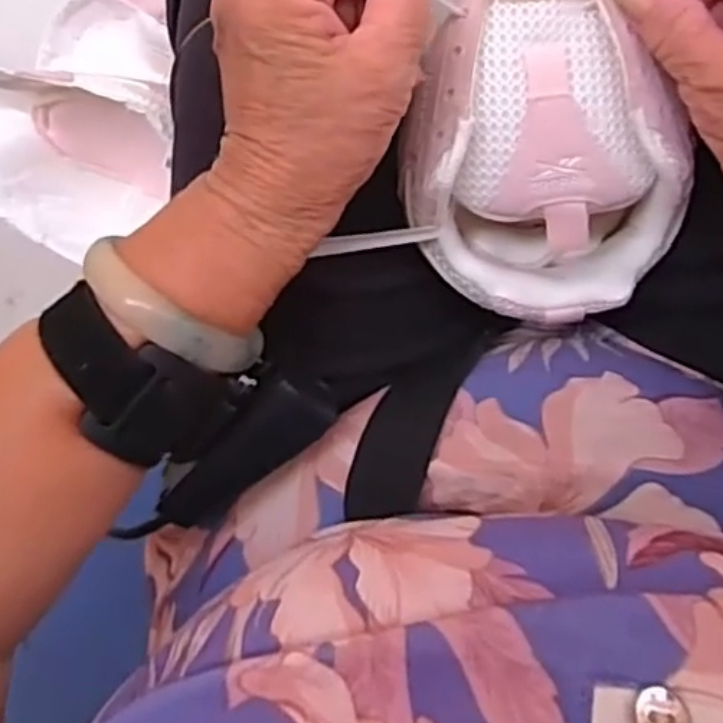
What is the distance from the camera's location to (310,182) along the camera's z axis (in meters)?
0.242

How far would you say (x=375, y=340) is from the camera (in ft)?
1.140

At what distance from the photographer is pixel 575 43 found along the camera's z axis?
277mm

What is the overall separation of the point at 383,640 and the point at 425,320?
169 millimetres

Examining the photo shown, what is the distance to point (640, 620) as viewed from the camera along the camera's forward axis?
21.5cm

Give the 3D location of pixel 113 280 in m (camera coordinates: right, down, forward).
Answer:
(-0.078, -0.029, 0.255)

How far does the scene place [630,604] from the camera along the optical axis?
217mm

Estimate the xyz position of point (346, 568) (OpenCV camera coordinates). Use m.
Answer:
(-0.004, 0.052, 0.243)

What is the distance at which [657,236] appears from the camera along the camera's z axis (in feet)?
1.036

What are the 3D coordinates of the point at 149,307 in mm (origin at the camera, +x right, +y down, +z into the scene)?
(-66, -20, 252)

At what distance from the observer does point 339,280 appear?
0.333 metres

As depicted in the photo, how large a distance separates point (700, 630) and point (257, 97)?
18.5 centimetres

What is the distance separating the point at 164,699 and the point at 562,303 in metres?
0.190

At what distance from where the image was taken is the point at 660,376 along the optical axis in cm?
33.0

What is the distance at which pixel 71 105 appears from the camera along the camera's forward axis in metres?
0.475

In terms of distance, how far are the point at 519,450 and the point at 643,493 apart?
0.144 feet
